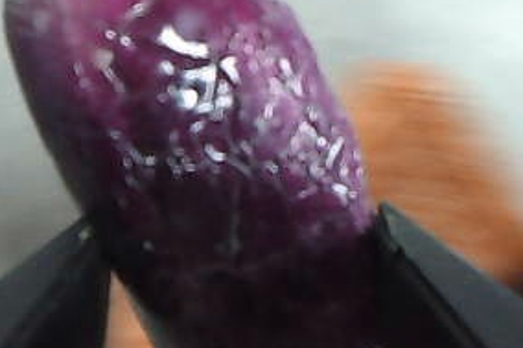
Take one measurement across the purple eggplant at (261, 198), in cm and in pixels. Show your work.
Actual size ≈ 3.8 cm
Edges: (116, 271), (357, 151)
Apparent size = √((357 − 116)² + (271 − 151)²) = 269 px
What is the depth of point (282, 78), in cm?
11.0
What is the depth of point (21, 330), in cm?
9.2
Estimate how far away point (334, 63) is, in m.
0.689
